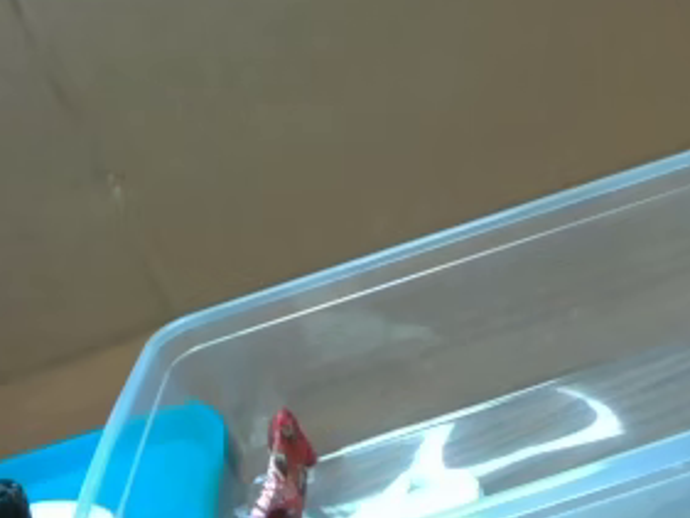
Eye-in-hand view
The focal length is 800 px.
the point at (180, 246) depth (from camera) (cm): 63
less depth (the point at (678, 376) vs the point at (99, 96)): point at (678, 376)
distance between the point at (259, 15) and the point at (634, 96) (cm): 29
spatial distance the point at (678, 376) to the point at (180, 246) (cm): 39
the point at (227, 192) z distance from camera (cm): 62
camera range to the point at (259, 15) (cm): 57
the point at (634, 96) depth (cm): 60
